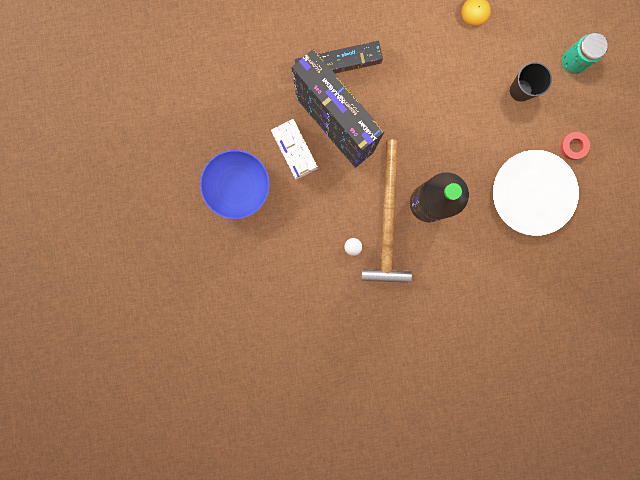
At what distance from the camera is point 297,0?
66.44 inches

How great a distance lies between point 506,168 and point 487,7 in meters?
0.357

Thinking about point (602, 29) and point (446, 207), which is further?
point (602, 29)

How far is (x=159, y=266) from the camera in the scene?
5.498 ft

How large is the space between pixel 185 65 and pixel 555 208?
2.954 ft

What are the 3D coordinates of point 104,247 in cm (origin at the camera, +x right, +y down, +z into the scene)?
(-48.9, 1.7, 167.7)

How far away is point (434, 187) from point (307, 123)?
39.7 cm

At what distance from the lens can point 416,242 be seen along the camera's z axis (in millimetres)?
1676

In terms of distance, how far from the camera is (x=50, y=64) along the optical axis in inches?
66.35

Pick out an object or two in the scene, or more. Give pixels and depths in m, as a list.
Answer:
- bottle (439,197): 1.404 m
- hammer (388,225): 1.652 m

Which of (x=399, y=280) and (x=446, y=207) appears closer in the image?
(x=446, y=207)

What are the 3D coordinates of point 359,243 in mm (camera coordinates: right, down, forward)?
(88, 8, 1644)

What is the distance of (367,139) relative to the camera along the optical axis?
139.3 centimetres

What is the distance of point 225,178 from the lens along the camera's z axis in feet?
5.498

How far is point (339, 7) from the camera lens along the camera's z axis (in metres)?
1.687

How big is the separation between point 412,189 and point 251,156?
14.61 inches

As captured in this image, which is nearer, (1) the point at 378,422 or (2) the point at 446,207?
(2) the point at 446,207

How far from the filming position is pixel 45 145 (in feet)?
5.517
